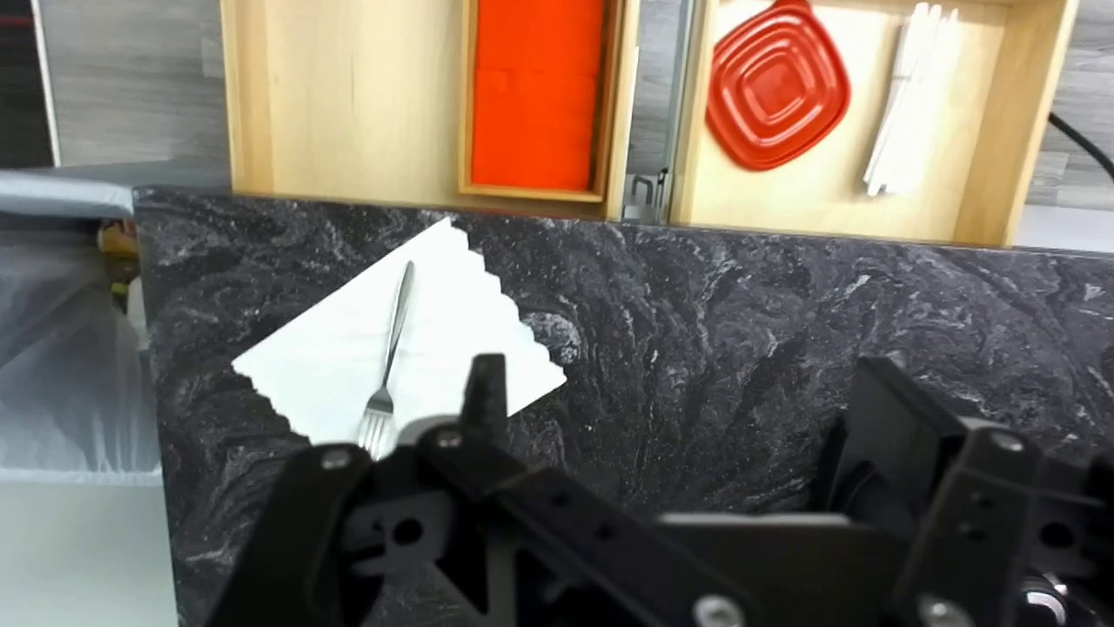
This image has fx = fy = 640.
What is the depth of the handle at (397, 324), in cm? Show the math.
Real size ≈ 12.2 cm
Edges: (385, 386), (410, 261)
Size in the image = √((410 - 385)² + (386 - 261)²) = 127 px
Distance from the camera = focal length · real size / size in the image = 640 · 12.2 / 127 = 61.5 cm
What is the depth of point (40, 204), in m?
0.697
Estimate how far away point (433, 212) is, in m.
0.566
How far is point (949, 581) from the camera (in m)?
0.074
